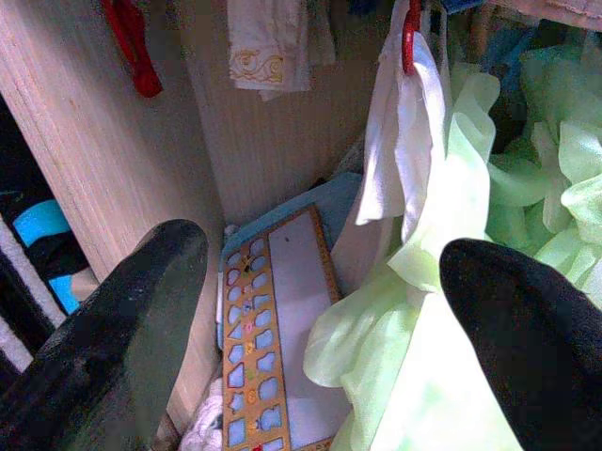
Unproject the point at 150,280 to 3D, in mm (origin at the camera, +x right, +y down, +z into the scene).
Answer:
(-28, 10, 70)

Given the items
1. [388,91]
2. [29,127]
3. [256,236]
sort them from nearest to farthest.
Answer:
[388,91], [29,127], [256,236]

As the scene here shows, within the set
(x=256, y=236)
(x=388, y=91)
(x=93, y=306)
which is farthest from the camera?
(x=256, y=236)

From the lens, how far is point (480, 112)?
0.30 metres

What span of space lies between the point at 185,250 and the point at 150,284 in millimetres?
17

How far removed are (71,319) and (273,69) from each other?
0.40m

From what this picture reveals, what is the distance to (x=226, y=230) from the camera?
737 mm

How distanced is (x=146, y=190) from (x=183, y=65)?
0.710ft

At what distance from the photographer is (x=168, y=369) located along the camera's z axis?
0.08m

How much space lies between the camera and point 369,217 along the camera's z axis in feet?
1.01

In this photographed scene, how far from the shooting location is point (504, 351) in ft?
0.25

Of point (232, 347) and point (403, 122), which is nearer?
point (403, 122)

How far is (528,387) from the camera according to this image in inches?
2.74

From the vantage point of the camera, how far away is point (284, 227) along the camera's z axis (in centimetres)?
66.3

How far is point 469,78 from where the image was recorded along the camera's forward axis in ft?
1.05

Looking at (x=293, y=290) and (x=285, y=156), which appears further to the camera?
(x=285, y=156)

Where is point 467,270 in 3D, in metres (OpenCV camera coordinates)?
(0.039, 0.011, 0.090)

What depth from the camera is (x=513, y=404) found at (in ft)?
0.24

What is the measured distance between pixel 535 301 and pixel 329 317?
0.34 meters

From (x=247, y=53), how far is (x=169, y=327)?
383 mm

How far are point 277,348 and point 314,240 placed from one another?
18.3 centimetres

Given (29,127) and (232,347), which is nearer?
(29,127)

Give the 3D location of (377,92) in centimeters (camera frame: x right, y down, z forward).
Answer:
(5.2, -9.2, 26.6)
